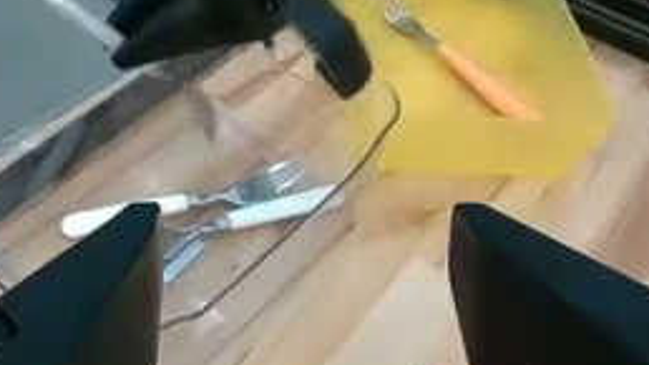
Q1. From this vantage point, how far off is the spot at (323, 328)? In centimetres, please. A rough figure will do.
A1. 52 cm.

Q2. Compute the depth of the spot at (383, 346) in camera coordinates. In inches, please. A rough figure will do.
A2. 21 in.

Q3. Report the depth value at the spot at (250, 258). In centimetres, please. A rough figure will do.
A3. 55 cm.

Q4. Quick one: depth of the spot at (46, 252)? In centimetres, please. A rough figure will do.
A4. 52 cm.

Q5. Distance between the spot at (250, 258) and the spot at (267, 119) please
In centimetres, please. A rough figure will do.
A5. 13 cm.

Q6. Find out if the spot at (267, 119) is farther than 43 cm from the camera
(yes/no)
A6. Yes.

